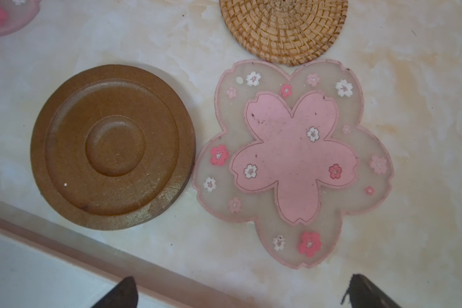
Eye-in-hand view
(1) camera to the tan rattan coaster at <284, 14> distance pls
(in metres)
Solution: 0.181 metres
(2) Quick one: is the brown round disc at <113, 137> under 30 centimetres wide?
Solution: yes
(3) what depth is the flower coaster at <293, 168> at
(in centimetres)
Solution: 17.0 centimetres
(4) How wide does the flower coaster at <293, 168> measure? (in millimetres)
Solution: 149 millimetres
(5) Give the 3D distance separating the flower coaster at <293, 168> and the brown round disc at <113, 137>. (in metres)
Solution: 0.136 metres
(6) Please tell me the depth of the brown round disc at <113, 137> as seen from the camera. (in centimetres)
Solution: 15.9 centimetres
